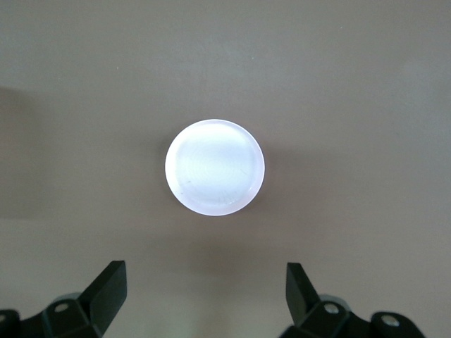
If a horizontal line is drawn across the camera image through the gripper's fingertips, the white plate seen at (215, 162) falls above it.
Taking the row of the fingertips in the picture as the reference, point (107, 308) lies below it.
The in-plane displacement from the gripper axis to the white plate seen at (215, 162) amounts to 0.3 in left and 1.3 in up.
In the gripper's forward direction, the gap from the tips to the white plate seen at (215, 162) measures 14.2 in.
